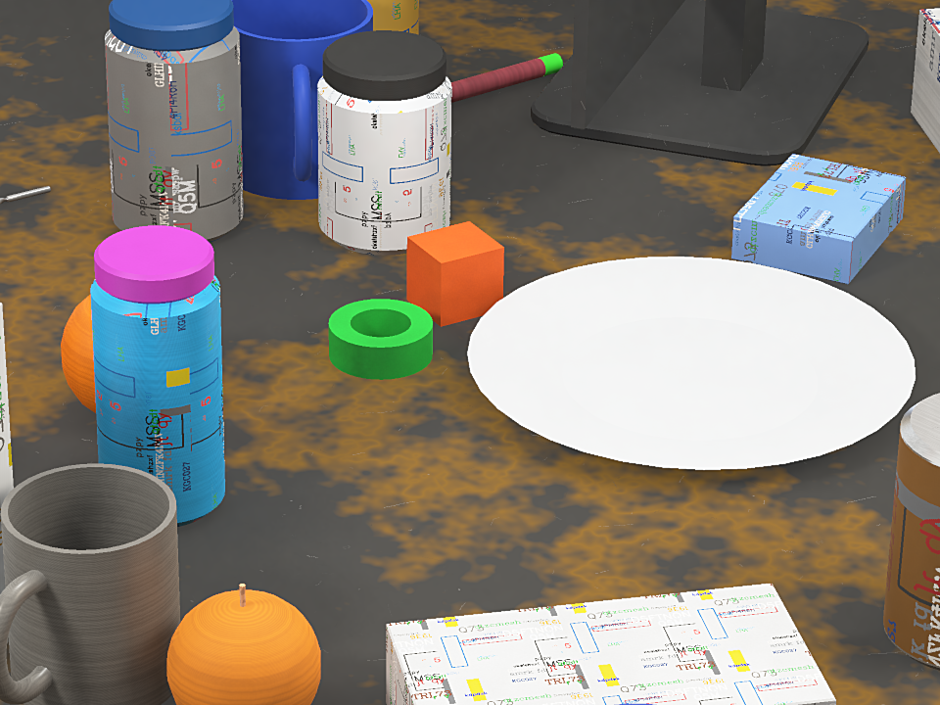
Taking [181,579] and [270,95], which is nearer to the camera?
[181,579]

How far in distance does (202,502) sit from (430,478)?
11.9 centimetres

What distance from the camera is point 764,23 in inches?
79.35

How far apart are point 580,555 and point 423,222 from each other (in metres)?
0.33

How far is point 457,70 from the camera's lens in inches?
80.02

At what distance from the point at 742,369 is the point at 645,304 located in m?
0.08

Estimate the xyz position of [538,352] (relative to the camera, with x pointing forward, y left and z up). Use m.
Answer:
(1.685, -0.036, 0.000)

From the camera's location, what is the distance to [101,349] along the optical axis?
1502mm

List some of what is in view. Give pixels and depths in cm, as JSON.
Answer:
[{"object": "jar", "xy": [174, 115], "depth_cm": 176.1}, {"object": "monitor", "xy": [700, 77], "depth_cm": 200.2}]

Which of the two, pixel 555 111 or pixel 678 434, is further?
pixel 555 111

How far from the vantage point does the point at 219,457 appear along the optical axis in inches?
60.64

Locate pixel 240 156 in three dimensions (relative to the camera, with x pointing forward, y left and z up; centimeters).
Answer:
(180.7, 12.9, 11.0)

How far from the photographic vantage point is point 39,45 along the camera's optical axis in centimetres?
205.8

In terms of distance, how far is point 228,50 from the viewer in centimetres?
176.3

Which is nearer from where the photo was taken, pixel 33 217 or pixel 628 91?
pixel 33 217

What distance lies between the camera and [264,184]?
6.109 ft

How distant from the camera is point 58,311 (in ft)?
5.70

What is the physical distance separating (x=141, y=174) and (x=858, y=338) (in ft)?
1.33
